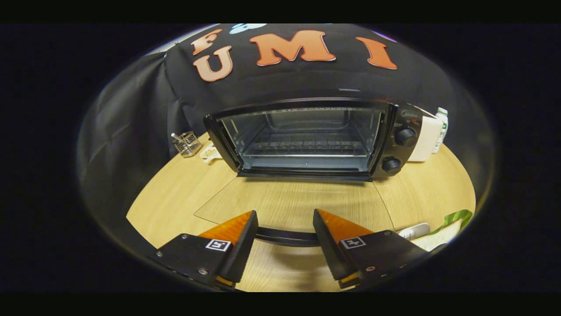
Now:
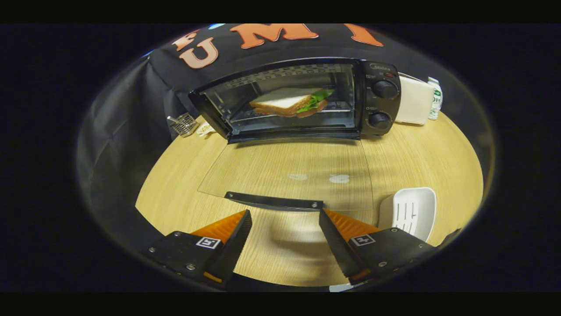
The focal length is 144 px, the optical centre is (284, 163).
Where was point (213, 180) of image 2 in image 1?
[221, 213]
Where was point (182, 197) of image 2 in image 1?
[182, 223]
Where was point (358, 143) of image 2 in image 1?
[367, 184]
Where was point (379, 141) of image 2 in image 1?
[386, 182]
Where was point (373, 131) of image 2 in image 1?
[383, 174]
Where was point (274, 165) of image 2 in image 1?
[287, 204]
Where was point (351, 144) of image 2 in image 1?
[361, 185]
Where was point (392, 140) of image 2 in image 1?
[397, 180]
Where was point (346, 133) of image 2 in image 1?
[358, 176]
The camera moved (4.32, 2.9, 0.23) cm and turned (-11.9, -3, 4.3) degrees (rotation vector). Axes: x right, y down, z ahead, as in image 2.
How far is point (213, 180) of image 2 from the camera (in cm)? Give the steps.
Match in image 1: (221, 213)
Lens distortion: too large to triangulate
Estimated depth: about 30.4 cm
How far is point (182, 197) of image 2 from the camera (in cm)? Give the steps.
Match in image 1: (182, 223)
Lens distortion: too large to triangulate
Estimated depth: about 29.8 cm
